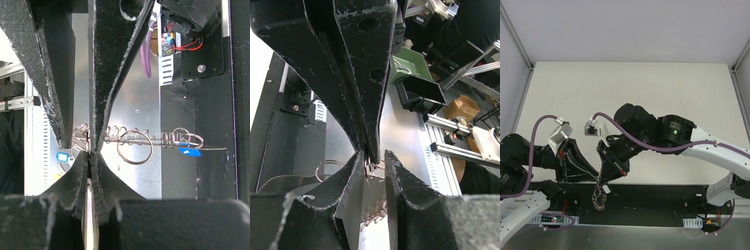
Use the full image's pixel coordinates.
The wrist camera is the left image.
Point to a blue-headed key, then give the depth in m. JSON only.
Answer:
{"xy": [189, 151], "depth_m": 0.440}

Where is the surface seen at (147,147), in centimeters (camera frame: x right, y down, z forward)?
(4.4, 4.9, 48.3)

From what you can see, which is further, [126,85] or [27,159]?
[27,159]

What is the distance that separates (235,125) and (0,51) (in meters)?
2.320

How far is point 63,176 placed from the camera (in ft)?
0.308

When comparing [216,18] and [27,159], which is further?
[27,159]

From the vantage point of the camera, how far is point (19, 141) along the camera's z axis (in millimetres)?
845

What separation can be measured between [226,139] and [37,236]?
16.77 inches

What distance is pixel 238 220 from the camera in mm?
33

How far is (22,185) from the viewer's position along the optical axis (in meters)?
0.910

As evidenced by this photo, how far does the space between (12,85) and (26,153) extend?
0.248 m

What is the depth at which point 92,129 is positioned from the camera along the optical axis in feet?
0.368

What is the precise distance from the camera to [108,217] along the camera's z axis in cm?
4.4

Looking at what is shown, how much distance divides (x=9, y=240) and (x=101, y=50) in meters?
0.071

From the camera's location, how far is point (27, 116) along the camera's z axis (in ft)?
2.268

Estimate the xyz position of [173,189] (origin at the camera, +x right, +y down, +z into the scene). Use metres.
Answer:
(0.091, 0.126, 0.453)

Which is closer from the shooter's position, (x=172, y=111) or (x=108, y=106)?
(x=108, y=106)

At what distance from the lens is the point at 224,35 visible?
0.419 m
